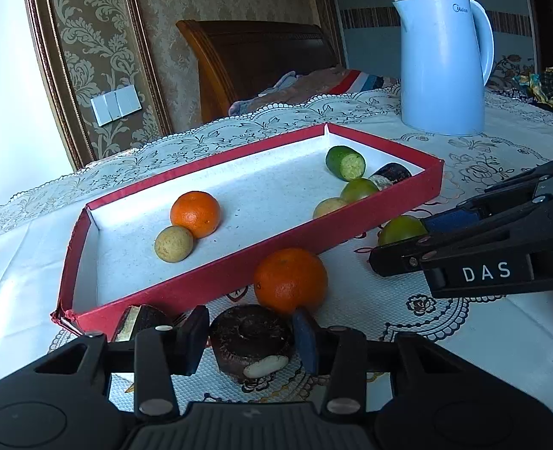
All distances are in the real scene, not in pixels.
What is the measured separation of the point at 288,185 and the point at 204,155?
0.202 metres

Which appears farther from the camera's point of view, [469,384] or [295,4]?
[295,4]

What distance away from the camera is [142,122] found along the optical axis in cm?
95.7

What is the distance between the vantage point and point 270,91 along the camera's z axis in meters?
1.418

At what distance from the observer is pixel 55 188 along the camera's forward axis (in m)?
0.511

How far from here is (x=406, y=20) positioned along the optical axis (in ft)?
1.258

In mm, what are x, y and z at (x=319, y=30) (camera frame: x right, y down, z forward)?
(394, -1661, 2354)

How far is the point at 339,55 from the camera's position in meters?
3.106

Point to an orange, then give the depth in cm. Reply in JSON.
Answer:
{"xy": [289, 280], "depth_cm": 17.1}

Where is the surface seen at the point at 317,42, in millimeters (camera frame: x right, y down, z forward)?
(357, -1464, 2256)

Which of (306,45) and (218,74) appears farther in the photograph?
(306,45)

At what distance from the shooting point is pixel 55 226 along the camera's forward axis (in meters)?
0.354

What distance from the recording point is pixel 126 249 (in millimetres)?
274

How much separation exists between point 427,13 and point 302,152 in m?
0.295

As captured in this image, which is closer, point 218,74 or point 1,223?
point 1,223

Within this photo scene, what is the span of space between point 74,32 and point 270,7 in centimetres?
146.9

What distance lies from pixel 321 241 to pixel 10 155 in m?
0.854

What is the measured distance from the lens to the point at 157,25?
987 mm

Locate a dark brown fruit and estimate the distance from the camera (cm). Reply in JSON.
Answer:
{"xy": [250, 332], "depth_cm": 13.9}
